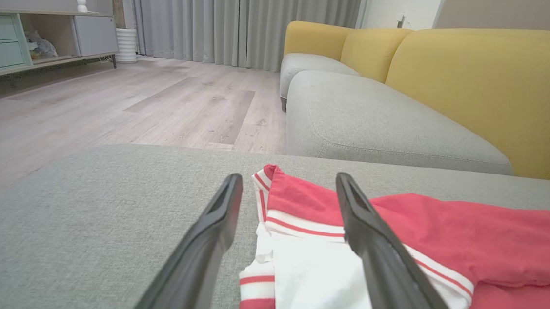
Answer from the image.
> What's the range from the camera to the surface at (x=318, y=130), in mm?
607mm.
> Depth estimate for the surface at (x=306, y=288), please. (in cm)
14.7cm, roughly.
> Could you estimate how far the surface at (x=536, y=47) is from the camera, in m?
Depth: 0.603m.
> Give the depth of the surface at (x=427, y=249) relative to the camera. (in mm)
Estimated at 176mm.
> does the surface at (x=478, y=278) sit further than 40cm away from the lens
No
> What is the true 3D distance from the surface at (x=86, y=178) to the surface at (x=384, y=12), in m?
Close to 2.833m.
